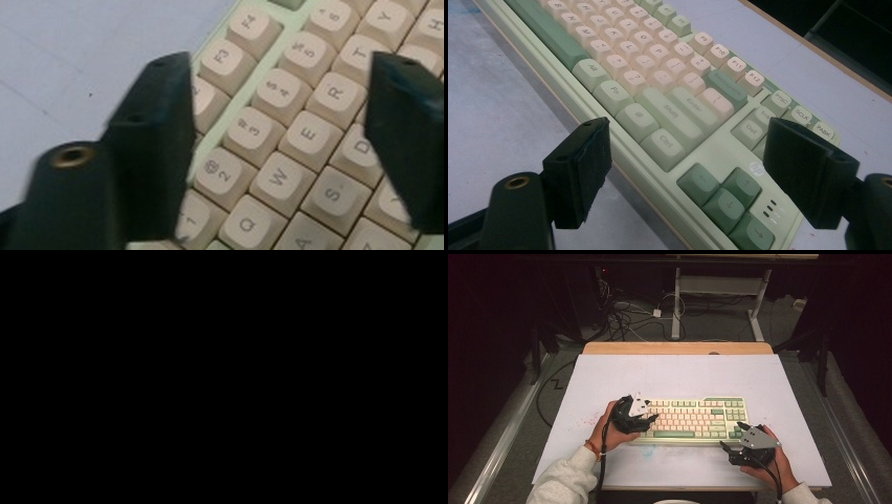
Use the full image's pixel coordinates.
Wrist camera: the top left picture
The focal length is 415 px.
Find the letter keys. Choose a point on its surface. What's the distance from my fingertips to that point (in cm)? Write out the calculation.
Where the fingertips would meet: pixel (277, 95), depth ≈ 10.8 cm
Letter keys: pixel (304, 136), depth ≈ 14.6 cm
Ahead = object depth - fingertip depth = 14.6 - 10.8 = 3.8 cm
Right of the fingertips ≈ 1.1 cm
Down from the fingertips ≈ 1.3 cm
Straight-line distance = sqrt(ahead^2 + right^2 + down^2) = sqrt(3.8^2 + 1.1^2 + 1.3^2) = 4.2 cm
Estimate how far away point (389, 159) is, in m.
0.095
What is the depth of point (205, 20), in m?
0.230
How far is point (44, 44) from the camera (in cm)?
25.6
